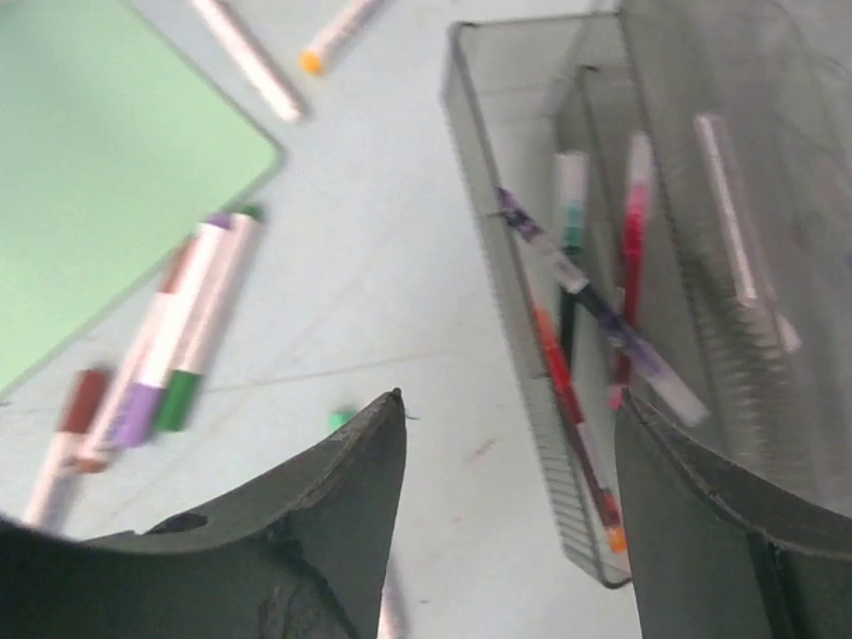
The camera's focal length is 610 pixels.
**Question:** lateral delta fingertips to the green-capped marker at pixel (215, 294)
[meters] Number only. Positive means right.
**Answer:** -0.151

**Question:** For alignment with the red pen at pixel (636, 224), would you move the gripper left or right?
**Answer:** right

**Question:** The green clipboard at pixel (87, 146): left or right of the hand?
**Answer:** left

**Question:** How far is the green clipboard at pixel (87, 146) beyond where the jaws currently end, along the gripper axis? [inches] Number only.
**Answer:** 7.6

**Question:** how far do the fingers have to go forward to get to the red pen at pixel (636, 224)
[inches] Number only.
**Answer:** 6.0

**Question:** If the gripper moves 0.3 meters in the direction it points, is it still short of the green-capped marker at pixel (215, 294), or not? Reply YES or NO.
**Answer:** NO

